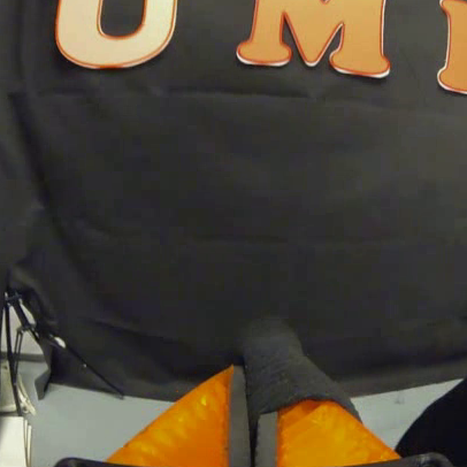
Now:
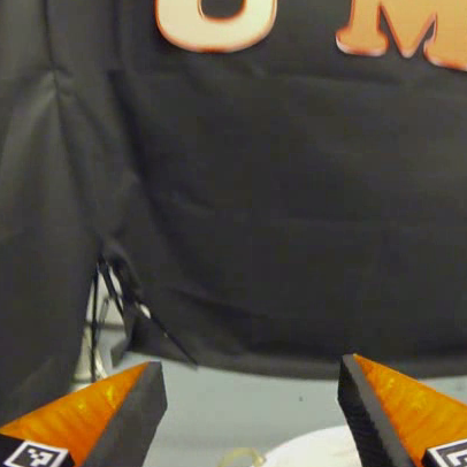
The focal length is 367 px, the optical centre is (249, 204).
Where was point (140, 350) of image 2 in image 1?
[62, 381]
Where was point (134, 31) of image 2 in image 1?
[36, 50]
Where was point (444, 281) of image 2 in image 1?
[367, 296]
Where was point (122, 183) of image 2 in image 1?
[25, 209]
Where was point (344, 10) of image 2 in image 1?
[246, 22]
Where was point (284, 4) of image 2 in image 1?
[184, 17]
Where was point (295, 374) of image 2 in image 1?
hidden
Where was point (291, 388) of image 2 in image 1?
hidden
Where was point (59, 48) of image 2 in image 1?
out of view
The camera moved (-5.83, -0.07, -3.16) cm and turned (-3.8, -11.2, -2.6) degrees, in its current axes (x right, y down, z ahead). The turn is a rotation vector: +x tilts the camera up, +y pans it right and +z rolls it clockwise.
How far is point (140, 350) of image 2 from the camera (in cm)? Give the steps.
Match in image 1: (62, 381)
Lens distortion: too large to triangulate
Depth by eye ≈ 115.7 cm
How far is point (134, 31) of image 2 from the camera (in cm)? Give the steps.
Match in image 1: (36, 50)
Lens distortion: too large to triangulate
Depth by eye ≈ 72.1 cm
